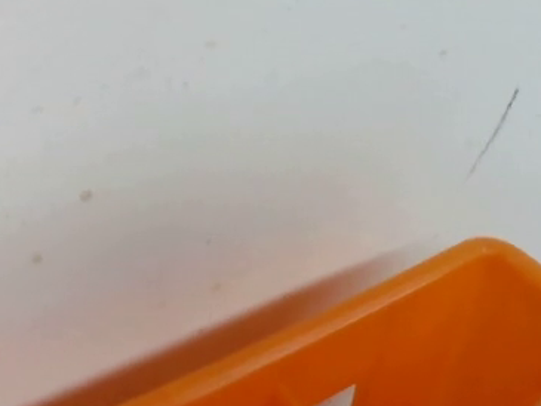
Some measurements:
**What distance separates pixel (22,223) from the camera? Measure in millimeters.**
189 mm

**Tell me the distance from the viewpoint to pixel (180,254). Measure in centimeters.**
22.1 cm

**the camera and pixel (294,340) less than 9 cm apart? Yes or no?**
No

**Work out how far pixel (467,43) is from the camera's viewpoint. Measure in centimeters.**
23.2 cm

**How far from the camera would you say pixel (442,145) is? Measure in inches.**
9.9 in

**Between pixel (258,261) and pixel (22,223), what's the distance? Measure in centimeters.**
7.1 cm

